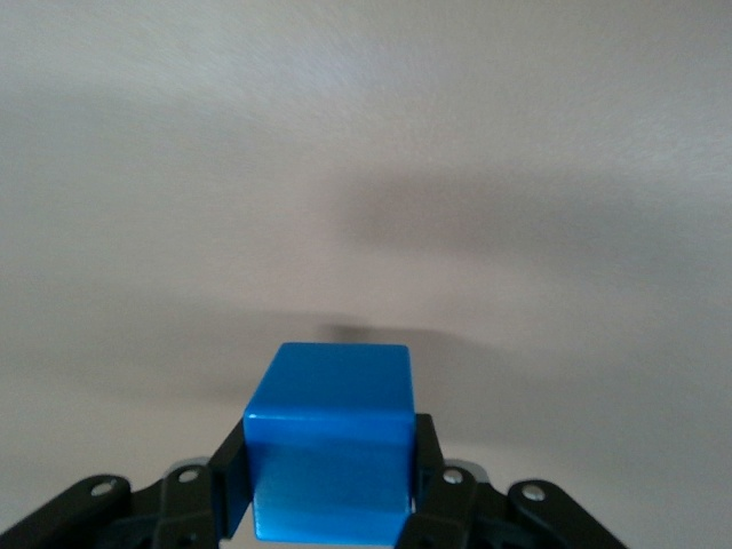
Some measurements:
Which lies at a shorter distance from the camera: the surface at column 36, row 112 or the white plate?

No white plate in this image

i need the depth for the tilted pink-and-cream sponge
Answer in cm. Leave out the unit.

No tilted pink-and-cream sponge visible

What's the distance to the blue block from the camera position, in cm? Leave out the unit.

12.7

